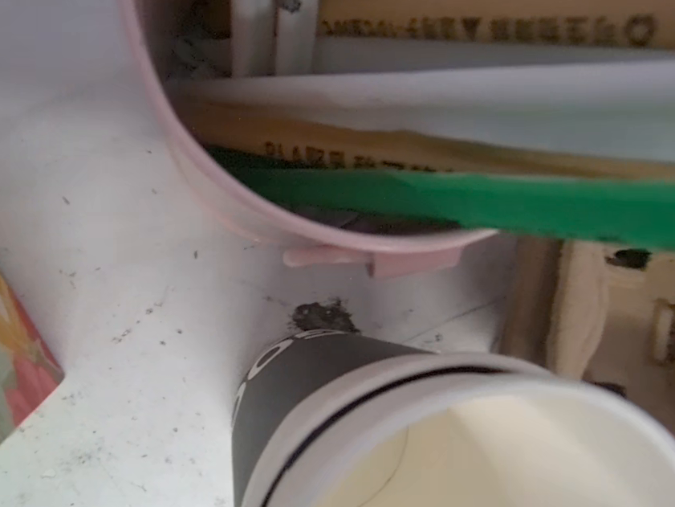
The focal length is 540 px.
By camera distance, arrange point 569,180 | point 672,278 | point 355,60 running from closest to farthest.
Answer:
point 569,180 < point 355,60 < point 672,278

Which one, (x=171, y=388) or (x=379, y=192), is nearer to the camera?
(x=379, y=192)

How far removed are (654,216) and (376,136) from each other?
0.057 m

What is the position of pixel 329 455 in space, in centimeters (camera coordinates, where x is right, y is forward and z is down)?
(-0.2, 8.4, 3.0)

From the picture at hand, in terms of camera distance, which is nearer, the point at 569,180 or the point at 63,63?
the point at 569,180

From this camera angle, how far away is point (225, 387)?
204 millimetres

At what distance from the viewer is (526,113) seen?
9.2 cm

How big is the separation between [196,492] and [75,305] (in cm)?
8.3

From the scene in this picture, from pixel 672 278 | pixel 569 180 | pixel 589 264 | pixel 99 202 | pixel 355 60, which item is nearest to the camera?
pixel 569 180

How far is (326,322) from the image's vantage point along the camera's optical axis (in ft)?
0.701

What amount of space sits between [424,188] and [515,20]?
28 millimetres

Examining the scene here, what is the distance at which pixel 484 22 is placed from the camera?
103 millimetres

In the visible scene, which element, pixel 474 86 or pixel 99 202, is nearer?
pixel 474 86

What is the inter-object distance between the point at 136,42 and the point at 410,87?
0.162ft

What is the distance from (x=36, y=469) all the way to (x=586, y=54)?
20.6cm

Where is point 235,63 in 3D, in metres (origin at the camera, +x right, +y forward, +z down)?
(-0.029, 0.152, -0.047)

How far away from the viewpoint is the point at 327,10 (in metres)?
0.133

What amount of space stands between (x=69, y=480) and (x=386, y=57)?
176 millimetres

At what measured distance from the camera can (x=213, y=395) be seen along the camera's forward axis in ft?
0.665

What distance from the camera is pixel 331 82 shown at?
122 mm

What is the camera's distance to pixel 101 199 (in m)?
0.191

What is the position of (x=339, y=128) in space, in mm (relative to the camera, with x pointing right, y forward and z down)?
(-1, 126, -25)

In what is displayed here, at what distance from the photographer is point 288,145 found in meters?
0.136
